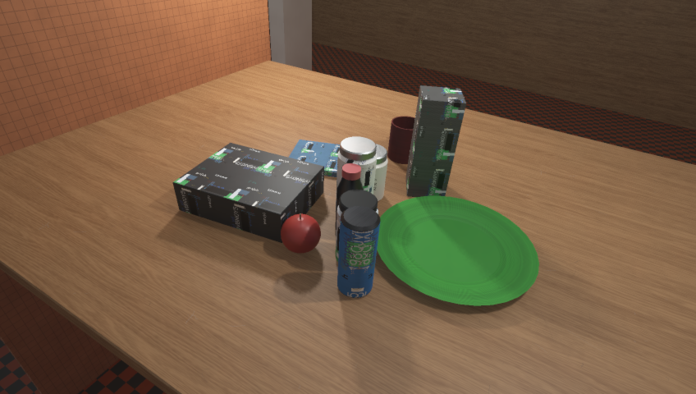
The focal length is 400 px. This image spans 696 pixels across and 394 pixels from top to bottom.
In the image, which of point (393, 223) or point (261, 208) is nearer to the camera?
point (261, 208)

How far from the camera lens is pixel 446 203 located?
0.770 metres

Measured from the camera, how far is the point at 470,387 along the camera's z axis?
18.99 inches

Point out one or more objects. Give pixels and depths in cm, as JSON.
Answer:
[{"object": "plate", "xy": [457, 250], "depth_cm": 67.6}, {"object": "mug", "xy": [400, 139], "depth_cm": 88.0}, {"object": "box", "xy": [249, 190], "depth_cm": 69.1}]

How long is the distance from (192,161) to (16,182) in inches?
12.72

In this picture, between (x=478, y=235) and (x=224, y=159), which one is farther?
(x=224, y=159)

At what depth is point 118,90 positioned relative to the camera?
103.4 centimetres

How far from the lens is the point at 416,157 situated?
0.755m

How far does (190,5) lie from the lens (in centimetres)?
113.2

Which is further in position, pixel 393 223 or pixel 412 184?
pixel 412 184

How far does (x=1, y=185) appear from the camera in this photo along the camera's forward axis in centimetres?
77.1

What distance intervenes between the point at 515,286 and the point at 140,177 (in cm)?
72.7

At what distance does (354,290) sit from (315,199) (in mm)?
247

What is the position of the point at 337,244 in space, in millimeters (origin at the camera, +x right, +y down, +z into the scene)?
(-16, 73, 619)

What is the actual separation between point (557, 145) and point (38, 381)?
153.4 cm

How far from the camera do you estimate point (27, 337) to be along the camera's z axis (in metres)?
1.038

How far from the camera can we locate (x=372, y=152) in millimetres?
650

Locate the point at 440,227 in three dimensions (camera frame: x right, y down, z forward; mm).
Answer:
(167, 56, 724)
